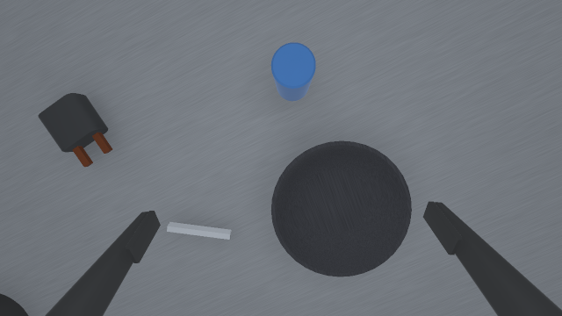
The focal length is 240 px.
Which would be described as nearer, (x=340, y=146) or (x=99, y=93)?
(x=340, y=146)

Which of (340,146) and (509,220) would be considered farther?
(509,220)

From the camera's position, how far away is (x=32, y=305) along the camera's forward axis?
238 millimetres

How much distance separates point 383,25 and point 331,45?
4.5cm

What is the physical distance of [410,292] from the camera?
22.1cm

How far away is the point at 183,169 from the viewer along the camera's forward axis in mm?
219

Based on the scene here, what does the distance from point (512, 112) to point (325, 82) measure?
15.9 centimetres

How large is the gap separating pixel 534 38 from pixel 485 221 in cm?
15.7

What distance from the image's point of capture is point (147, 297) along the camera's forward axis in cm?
23.2

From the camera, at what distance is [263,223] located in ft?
0.725

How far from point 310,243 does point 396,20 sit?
0.658ft

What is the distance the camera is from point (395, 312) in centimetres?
22.3

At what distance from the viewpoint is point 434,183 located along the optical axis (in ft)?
0.694

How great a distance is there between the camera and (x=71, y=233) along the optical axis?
229mm

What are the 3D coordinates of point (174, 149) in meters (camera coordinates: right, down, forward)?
(-0.096, -0.008, 0.218)

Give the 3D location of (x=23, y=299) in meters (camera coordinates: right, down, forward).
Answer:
(-0.253, 0.139, 0.237)

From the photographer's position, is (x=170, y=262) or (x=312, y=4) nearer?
(x=312, y=4)
